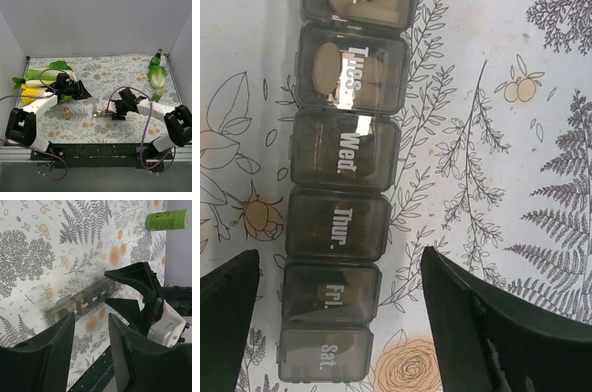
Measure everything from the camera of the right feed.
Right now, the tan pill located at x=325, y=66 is seven centimetres from the gripper tips.
